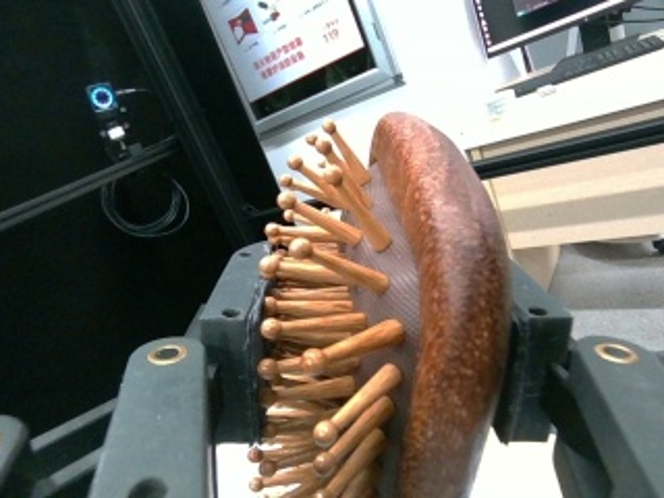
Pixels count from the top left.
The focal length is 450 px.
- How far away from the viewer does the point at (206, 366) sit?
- About 0.2 feet.
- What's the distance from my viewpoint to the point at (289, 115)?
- About 5.0 feet.
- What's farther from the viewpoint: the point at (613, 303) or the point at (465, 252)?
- The point at (613, 303).
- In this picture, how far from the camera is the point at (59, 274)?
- About 4.0 feet.
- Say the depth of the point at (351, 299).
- About 0.3 feet.
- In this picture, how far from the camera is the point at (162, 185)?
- About 4.8 feet.
